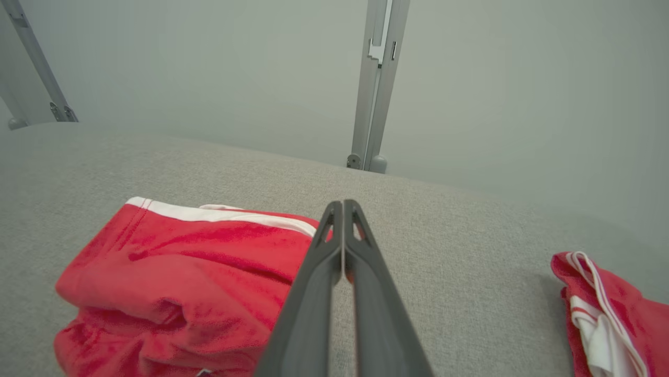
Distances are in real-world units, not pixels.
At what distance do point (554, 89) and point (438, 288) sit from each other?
52.3cm

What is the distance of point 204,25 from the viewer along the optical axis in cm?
57.8

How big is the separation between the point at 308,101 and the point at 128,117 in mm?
593

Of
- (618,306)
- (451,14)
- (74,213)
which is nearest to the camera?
(618,306)

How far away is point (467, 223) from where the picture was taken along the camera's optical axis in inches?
11.84

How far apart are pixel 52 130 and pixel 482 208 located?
68.8 centimetres

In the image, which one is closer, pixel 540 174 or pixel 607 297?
pixel 607 297

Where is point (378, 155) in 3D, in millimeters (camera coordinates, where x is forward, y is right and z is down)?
(673, 117, -82)

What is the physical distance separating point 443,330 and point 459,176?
0.527m

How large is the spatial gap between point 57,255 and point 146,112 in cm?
67.7

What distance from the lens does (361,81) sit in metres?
0.574

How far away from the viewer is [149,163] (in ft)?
1.134

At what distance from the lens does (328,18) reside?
0.515 meters

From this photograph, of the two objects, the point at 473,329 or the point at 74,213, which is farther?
the point at 74,213

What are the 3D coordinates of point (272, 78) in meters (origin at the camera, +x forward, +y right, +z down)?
(0.612, -0.144, -0.258)

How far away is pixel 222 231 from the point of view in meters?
0.196

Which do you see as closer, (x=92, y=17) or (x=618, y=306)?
(x=618, y=306)

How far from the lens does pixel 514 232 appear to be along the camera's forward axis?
0.975 feet

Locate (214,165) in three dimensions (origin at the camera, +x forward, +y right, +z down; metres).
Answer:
(0.359, -0.166, -0.031)

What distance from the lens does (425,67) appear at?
53.0 cm

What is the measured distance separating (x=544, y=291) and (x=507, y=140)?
1.447 ft

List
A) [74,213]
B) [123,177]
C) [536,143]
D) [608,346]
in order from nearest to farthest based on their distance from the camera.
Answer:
[608,346], [74,213], [123,177], [536,143]

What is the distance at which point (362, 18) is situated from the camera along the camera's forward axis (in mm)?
503
